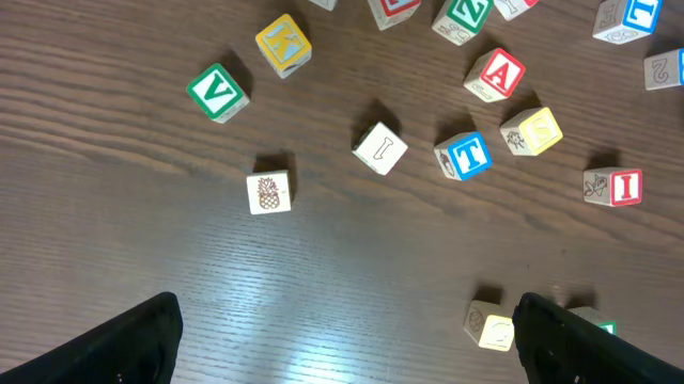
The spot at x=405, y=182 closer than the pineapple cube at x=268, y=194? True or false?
False

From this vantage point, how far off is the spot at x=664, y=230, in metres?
0.341 m

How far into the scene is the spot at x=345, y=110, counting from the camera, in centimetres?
29.0 cm

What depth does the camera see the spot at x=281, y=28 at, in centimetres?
24.8 cm

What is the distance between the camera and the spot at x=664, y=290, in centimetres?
34.9 cm

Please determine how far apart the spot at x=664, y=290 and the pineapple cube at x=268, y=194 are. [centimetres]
40.3 cm

